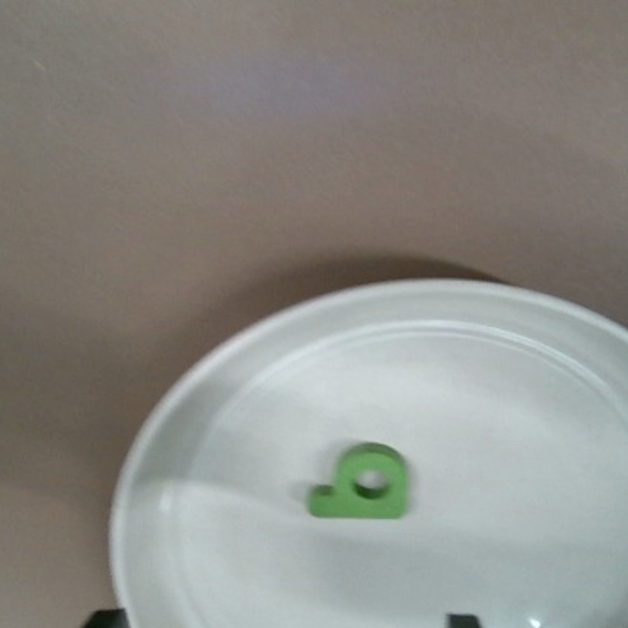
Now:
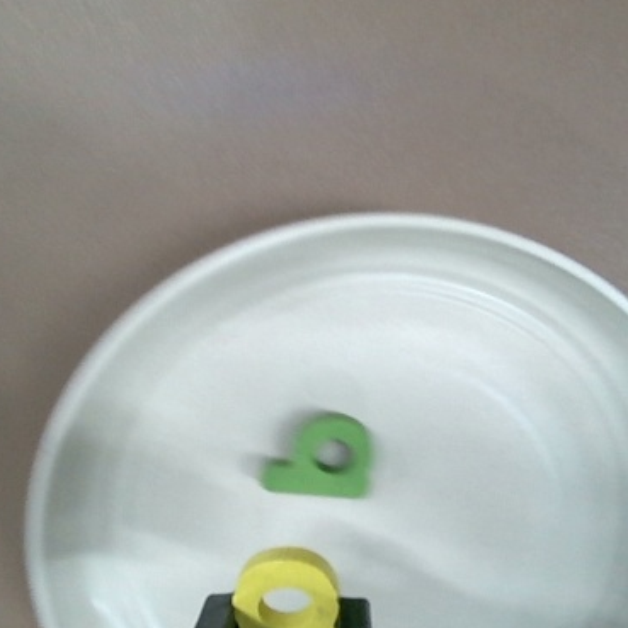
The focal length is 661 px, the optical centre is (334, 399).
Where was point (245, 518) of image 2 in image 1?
[298, 537]
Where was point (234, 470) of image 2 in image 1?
[281, 496]
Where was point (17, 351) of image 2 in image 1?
[77, 408]
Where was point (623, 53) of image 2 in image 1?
out of view
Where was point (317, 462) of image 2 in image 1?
[358, 487]
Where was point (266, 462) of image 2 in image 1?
[310, 490]
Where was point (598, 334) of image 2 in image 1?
[618, 360]
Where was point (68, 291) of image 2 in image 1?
[115, 353]
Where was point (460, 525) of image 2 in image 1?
[495, 530]
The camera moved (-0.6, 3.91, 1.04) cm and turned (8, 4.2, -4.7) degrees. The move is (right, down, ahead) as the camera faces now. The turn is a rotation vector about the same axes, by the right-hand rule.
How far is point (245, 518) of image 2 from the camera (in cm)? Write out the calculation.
Same point in image 1: (298, 537)
Lens distortion: small
Without the rotation = (298, 537) rotated by (-8, -4.2, 4.7) degrees = (231, 633)
Shift in y = 633 − 518 = 115 px
Pixels from centre = 633 − 399 = 234 px
Depth = (focal length × move down − pixels from centre × move ahead) / shift = (661 × 3.91 − 234 × 1.04) / 115 = (2584.51 − 243.36) / 115 = 2341.15 / 115 = 20.4 cm
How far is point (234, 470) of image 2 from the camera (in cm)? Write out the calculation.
Same point in image 1: (281, 496)
Lens distortion: small
Without the rotation = (281, 496) rotated by (-8, -4.2, 4.7) degrees = (217, 587)
Shift in y = 587 − 470 = 117 px
Pixels from centre = 587 − 399 = 188 px
Depth = (focal length × move down − pixels from centre × move ahead) / shift = (661 × 3.91 − 188 × 1.04) / 117 = (2584.51 − 195.52) / 117 = 2388.99 / 117 = 20.4 cm
